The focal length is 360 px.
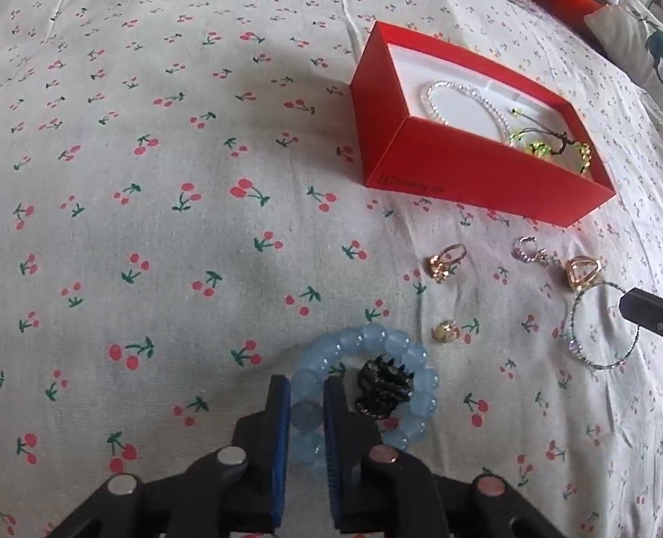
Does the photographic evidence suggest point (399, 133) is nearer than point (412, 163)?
Yes

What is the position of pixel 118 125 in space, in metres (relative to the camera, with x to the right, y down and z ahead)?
(-0.119, -0.085, 0.164)

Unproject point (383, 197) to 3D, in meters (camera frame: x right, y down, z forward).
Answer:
(0.028, -0.039, 0.191)

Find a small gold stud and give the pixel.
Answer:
(447, 331)

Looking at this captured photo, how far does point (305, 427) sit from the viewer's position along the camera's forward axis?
0.364 feet

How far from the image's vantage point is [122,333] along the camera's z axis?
0.404 ft

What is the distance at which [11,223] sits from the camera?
12.7 cm

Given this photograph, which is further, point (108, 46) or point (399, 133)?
point (108, 46)

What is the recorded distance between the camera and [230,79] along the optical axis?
0.20 meters

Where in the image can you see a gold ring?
[437, 266]

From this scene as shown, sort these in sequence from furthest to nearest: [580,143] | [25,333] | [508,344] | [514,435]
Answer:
[580,143]
[508,344]
[514,435]
[25,333]

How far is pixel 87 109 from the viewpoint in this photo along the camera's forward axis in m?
0.17

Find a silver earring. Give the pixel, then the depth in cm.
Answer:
(530, 252), 20.9 cm

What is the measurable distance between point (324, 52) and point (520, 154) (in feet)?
0.53

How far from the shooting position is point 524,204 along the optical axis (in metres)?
0.21

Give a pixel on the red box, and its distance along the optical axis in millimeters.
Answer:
(470, 178), 186 millimeters

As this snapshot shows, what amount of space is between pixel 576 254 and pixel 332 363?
0.694 feet

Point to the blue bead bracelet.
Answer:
[424,402]

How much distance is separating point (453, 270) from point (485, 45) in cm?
31.1

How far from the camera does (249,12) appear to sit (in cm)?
23.9

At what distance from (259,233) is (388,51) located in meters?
0.12

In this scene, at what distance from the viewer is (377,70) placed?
17.7cm
